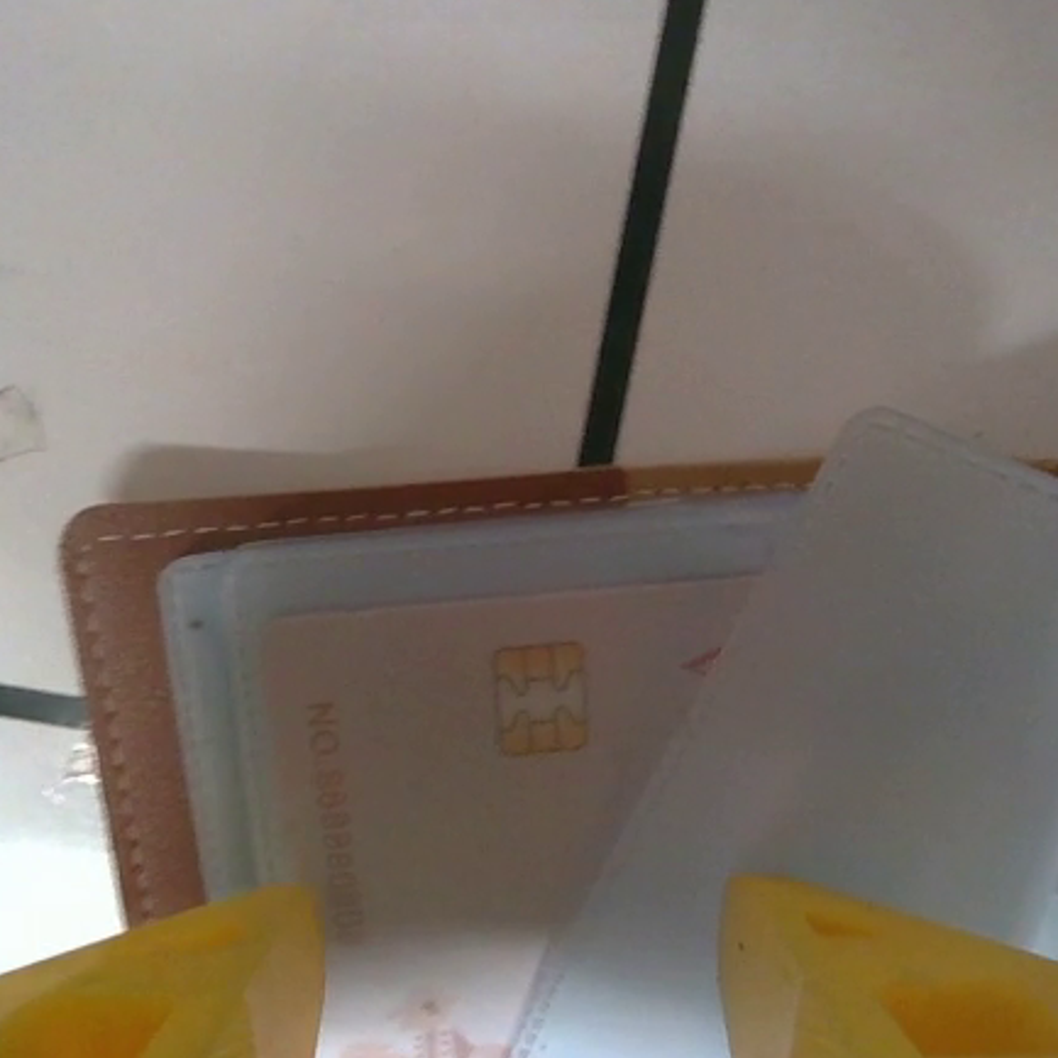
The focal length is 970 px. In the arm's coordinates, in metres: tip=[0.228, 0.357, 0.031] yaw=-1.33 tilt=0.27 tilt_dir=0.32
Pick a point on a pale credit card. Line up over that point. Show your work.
Pale credit card: pixel (480, 717)
Where the gripper would land: (522, 892)
Error right in the picture ~ -0.003 m
Error up in the picture ~ 0.019 m
Picture right, in the arm's axes = (cos(yaw), sin(yaw)) = (cos(-1.33), sin(-1.33)) = (0.238, -0.971)
Picture up, in the arm's axes = (-sin(yaw), cos(yaw)) = (0.971, 0.238)
Move = error right * picture right + error up * picture up = -0.003 * (0.238, -0.971) + 0.019 * (0.971, 0.238) = (0.018, 0.007) m
Goal = tip + move = (0.228, 0.357) + (0.018, 0.007) = (0.246, 0.364) m
Length of the move = sqrt(0.018**2 + 0.007**2) = 0.019 m
Lined up before the move (within 0.02 m)? 0.019 < 0.02, so yes
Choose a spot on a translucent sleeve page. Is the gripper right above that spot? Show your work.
Translucent sleeve page: pixel (919, 695)
Where the gripper would land: (522, 892)
Error right in the picture ~ 0.040 m
Error up in the picture ~ 0.021 m
Picture right, in the arm's axes = (cos(yaw), sin(yaw)) = (cos(-1.33), sin(-1.33)) = (0.238, -0.971)
Picture up, in the arm's axes = (-sin(yaw), cos(yaw)) = (0.971, 0.238)
Move = error right * picture right + error up * picture up = 0.040 * (0.238, -0.971) + 0.021 * (0.971, 0.238) = (0.030, -0.034) m
Goal = tip + move = (0.228, 0.357) + (0.030, -0.034) = (0.258, 0.323) m
Length of the move = sqrt(0.030**2 + (-0.034)**2) = 0.045 m
Lined up (within 0.02 m)? 0.045 >= 0.02, so no
